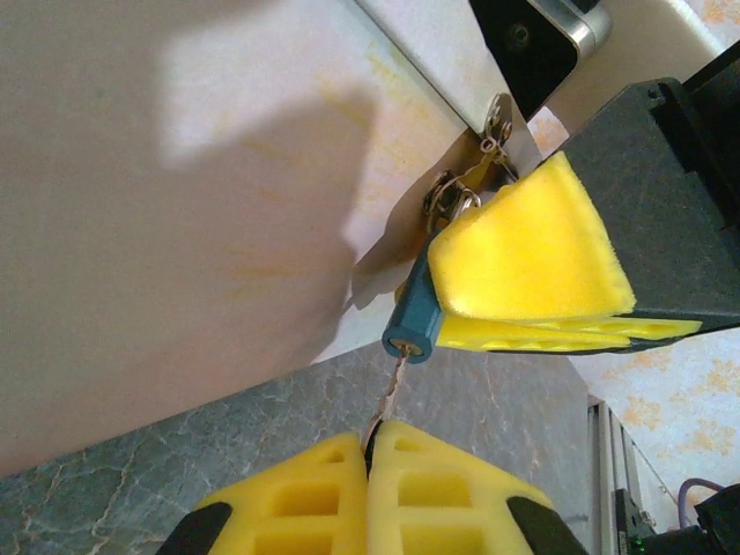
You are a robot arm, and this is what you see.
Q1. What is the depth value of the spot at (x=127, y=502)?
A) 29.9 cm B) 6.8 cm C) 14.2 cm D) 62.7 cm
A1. C)

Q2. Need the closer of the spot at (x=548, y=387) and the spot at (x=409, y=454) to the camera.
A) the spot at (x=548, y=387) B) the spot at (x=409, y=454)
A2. B)

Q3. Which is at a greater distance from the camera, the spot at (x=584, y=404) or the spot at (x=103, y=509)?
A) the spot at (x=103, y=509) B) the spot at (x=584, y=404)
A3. B)

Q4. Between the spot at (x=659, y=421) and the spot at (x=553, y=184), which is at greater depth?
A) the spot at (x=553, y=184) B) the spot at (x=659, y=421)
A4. B)

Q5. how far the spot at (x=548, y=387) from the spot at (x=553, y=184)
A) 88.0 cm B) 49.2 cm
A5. B)

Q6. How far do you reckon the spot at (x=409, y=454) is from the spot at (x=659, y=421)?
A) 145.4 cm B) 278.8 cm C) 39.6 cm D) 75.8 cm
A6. D)

